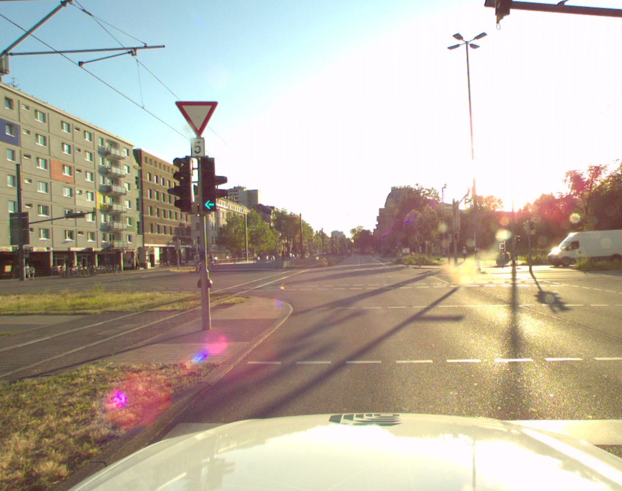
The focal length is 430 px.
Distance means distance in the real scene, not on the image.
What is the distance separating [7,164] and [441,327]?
56.2 metres

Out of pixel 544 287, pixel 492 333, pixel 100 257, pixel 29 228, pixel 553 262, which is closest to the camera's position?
pixel 492 333

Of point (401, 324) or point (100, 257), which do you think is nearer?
point (401, 324)

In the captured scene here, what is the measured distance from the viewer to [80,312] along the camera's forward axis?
505 inches

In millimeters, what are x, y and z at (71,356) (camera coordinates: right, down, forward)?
(-3774, 1759, 7400)

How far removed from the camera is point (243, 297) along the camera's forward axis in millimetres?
15587

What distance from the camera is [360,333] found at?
7909mm

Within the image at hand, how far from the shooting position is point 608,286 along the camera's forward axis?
16008 mm

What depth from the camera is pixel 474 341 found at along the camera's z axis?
6.98 m

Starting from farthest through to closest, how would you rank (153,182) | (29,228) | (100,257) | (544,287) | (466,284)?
(153,182)
(100,257)
(29,228)
(466,284)
(544,287)

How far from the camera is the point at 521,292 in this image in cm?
1443

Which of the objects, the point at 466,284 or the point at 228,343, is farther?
the point at 466,284

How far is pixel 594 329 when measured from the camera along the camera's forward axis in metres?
7.56

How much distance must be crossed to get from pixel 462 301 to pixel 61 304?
39.8 ft

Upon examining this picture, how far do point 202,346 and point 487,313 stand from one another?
6632 mm

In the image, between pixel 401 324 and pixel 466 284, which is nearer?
pixel 401 324

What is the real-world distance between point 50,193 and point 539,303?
60.0 m

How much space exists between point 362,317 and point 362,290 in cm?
741

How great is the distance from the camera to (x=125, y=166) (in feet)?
243

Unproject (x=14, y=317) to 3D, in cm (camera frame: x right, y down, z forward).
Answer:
(-781, 190, 1254)

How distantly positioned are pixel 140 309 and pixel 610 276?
2105 centimetres

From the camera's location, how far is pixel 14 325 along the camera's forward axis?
1113 centimetres

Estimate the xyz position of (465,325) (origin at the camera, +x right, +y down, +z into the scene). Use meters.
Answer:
(3.15, 1.60, 8.41)
